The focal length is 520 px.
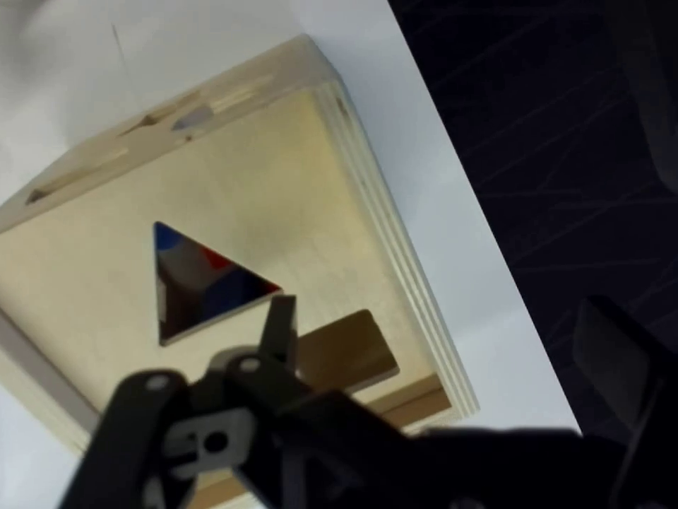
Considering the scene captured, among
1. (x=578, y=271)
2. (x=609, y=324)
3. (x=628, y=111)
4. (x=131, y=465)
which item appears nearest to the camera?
(x=131, y=465)

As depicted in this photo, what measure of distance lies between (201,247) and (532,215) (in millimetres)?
1081

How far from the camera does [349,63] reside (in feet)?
0.881

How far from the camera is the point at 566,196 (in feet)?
3.703

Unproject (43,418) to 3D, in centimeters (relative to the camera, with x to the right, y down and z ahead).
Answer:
(-9.9, 5.5, 17.3)

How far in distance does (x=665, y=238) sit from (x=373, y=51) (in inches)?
46.78

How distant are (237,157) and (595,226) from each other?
1.182 m

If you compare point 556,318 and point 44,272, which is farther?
point 556,318

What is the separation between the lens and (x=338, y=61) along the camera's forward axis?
0.266 m

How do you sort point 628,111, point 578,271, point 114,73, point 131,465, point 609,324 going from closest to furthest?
1. point 131,465
2. point 609,324
3. point 114,73
4. point 628,111
5. point 578,271

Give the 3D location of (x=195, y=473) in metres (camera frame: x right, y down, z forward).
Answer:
(-0.032, 0.049, 0.115)

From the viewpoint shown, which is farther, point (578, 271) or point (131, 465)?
point (578, 271)

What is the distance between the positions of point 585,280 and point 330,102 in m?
1.239

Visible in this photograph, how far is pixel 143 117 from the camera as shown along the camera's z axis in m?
0.245

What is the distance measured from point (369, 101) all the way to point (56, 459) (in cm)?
31.6

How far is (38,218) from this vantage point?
6.11 inches

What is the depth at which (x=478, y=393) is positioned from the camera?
0.392 metres

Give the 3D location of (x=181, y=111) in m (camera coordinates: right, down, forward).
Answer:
(-0.065, -0.059, 0.212)

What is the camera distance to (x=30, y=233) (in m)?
0.157

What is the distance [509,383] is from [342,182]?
0.289 metres

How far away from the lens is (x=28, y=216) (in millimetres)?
157

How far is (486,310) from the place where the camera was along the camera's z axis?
359mm

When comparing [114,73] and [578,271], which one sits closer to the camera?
[114,73]
